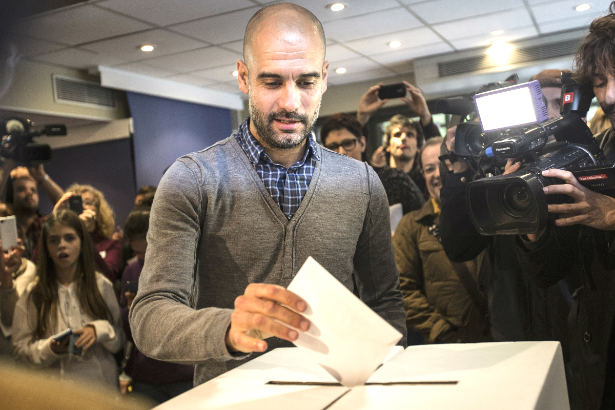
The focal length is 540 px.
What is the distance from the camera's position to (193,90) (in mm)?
6023

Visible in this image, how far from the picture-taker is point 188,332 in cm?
73

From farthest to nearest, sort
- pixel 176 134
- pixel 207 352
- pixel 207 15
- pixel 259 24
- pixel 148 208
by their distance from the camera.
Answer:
pixel 176 134 > pixel 207 15 > pixel 148 208 > pixel 259 24 > pixel 207 352

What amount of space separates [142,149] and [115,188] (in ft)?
1.61

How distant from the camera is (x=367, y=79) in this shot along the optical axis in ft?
21.2

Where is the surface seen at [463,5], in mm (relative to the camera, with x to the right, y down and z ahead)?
(1167, -1489, 4035)

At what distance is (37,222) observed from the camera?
9.80 feet

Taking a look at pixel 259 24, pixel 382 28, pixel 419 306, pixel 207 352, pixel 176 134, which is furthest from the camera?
pixel 176 134

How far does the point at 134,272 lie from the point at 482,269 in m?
1.56

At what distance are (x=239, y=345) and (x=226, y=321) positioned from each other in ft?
0.15

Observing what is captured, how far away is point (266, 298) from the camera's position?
606 mm

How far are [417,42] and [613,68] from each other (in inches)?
157

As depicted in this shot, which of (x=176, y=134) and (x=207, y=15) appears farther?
(x=176, y=134)

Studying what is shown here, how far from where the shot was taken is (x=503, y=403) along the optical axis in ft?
1.74

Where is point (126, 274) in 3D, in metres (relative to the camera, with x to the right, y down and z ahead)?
(-0.84, 0.33, 2.52)

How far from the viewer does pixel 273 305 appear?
59 cm

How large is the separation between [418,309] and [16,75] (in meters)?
1.83

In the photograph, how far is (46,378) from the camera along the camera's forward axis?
24 centimetres

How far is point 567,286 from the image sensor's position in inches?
56.6

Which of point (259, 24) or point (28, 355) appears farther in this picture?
point (28, 355)

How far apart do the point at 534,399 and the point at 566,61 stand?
5362mm

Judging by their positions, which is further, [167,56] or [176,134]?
[176,134]

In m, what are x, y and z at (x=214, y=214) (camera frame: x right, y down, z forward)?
(-0.17, 0.02, 1.00)
